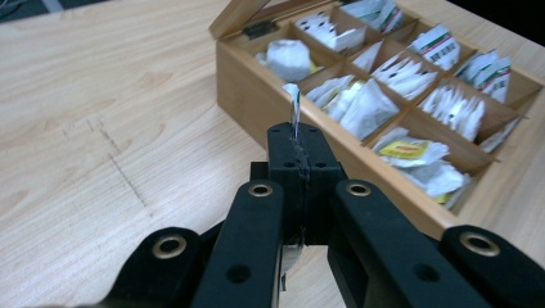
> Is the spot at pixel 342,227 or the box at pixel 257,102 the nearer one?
spot at pixel 342,227
